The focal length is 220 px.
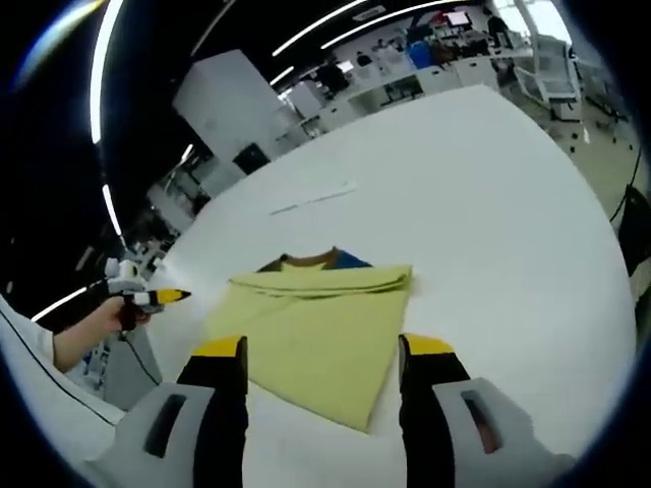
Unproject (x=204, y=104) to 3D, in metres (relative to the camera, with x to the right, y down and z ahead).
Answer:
(-1.774, -2.125, 2.398)

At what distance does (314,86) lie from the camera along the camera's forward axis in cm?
210.1

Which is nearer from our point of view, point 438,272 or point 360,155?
point 438,272

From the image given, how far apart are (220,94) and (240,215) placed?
269.8 centimetres

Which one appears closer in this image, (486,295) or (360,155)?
(486,295)

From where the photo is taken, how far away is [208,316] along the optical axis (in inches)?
17.11

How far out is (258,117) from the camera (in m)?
2.703

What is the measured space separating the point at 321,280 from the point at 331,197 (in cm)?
23.8

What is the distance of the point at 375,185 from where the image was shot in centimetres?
40.8

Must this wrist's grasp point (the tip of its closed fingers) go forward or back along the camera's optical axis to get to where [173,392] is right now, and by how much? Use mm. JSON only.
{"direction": "back", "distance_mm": 77}

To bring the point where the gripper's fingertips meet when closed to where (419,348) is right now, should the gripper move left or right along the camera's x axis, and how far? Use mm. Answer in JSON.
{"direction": "right", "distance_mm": 32}

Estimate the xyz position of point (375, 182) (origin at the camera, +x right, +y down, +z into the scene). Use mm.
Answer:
(108, -125, 414)

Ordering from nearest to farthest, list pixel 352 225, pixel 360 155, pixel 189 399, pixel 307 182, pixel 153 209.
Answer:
1. pixel 189 399
2. pixel 352 225
3. pixel 360 155
4. pixel 307 182
5. pixel 153 209

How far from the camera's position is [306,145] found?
104.1 cm

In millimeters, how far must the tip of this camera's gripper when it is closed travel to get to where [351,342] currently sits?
101

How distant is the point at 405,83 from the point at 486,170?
4.236 m

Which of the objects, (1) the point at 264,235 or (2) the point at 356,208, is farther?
(1) the point at 264,235

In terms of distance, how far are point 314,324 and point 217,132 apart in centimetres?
353.7

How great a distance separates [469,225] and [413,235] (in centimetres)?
7.9

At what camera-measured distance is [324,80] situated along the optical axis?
141.81 inches

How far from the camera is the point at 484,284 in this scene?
0.558ft

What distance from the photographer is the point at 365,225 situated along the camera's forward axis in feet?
1.127

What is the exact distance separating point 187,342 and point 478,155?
2.437ft

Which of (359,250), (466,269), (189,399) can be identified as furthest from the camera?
(359,250)

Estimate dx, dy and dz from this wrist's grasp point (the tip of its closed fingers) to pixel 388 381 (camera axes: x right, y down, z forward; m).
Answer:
(0.050, 0.073, 0.038)

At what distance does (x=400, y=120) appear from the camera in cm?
60.0

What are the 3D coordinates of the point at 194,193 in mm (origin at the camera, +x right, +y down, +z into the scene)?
(-3574, -1426, 5189)
